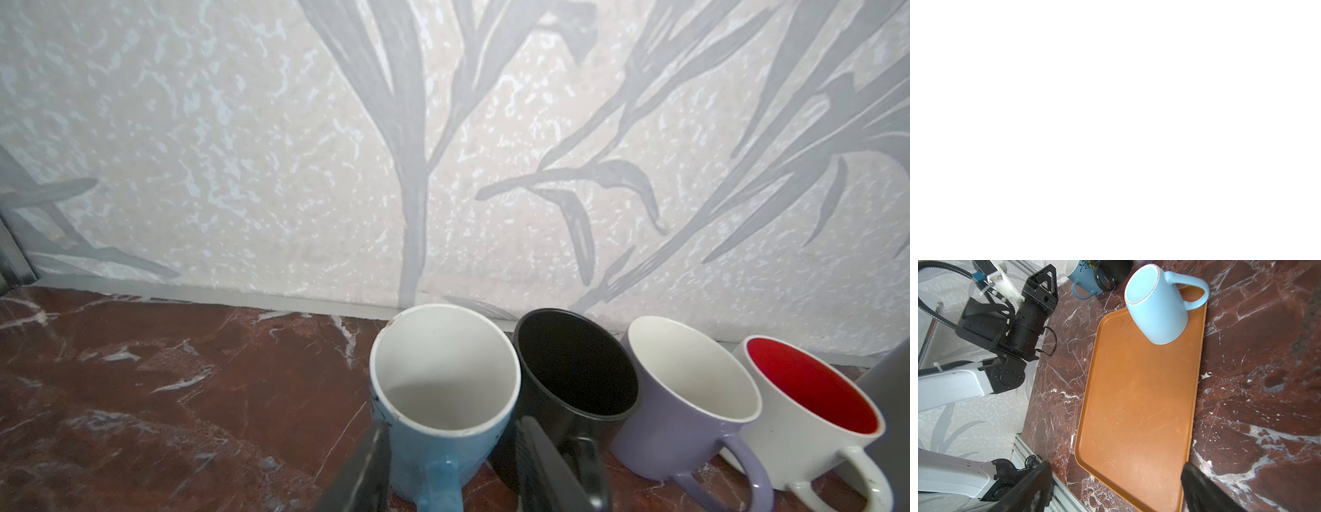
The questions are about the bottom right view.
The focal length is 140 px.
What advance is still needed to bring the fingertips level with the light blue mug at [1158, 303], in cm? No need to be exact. 17 cm forward.
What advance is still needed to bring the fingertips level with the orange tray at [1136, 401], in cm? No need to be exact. 19 cm forward.
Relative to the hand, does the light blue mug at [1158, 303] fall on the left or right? Right, as far as I can tell.
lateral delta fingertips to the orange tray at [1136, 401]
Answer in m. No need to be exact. It's 0.05 m to the right.
